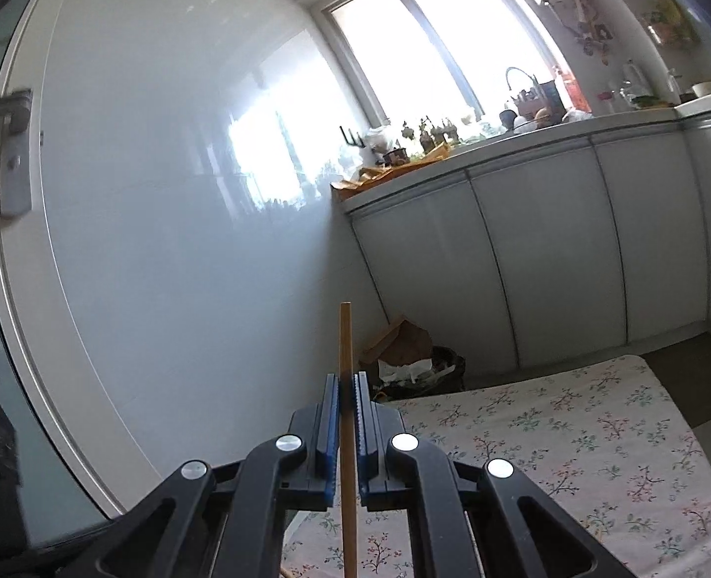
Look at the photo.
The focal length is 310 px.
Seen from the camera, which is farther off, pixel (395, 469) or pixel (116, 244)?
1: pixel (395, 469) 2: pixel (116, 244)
2
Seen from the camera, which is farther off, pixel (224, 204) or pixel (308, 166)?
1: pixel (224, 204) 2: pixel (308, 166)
2
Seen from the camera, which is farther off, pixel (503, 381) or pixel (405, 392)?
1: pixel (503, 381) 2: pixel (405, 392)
1
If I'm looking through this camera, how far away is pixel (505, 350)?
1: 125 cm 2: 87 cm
2
